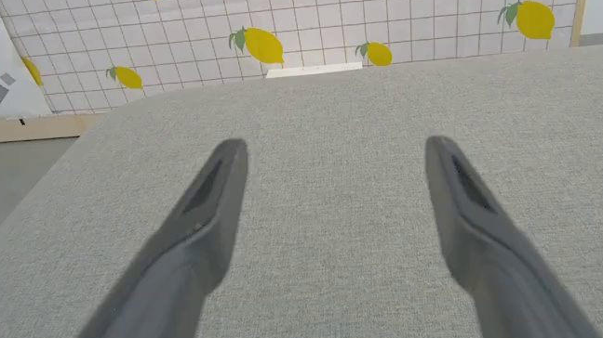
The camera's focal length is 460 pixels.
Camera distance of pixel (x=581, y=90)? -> approximately 0.38 m
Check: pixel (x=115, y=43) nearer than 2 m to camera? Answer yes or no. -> yes
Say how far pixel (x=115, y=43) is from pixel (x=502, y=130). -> approximately 0.93 m
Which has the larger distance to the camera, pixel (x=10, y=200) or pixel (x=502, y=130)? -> pixel (x=10, y=200)
